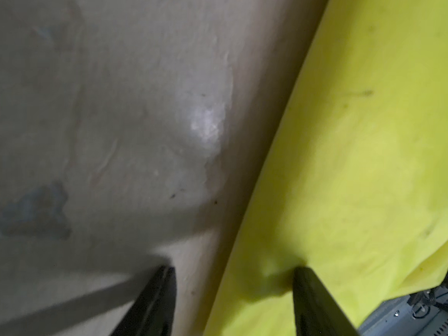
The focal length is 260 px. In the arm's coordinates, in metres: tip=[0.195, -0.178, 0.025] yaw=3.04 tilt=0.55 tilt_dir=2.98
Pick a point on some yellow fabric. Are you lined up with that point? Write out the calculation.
Yellow fabric: at (447, 49)
Spot straight below the gripper: (241, 281)
Error right in the image ≈ 0.064 m
Error up in the image ≈ 0.074 m
Image right, in the arm's axes = (cos(yaw), sin(yaw)) = (cos(3.04), sin(3.04)) = (-0.995, 0.101)
Image up, in the arm's axes = (-sin(yaw), cos(yaw)) = (-0.101, -0.995)
Move = error right · image right + error up · image up = 0.064 · (-0.995, 0.101) + 0.074 · (-0.101, -0.995) = (-0.071, -0.067) m
New position = tip + move = (0.195, -0.178) + (-0.071, -0.067) = (0.124, -0.245) m
Distance to move = √((-0.071)² + (-0.067)²) = 0.098 m
Lined up (within 0.02 m)? 0.098 ≥ 0.02, so no
